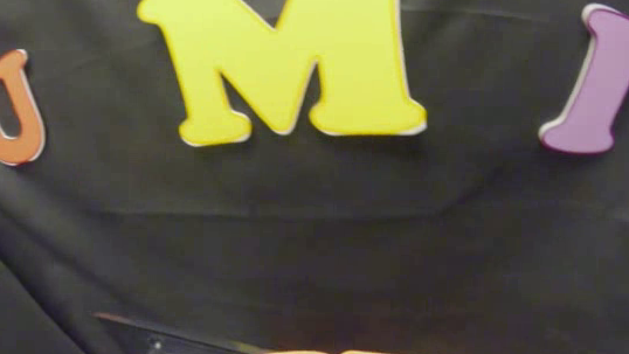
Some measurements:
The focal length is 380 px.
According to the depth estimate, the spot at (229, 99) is 51.2 cm from the camera.
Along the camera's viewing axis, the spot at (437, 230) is 57.7 cm out.
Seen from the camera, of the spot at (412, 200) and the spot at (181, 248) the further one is the spot at (181, 248).
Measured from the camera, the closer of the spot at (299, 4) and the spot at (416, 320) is the spot at (299, 4).
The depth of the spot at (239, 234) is 66.4 cm.
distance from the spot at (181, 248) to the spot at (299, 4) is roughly 56.5 cm
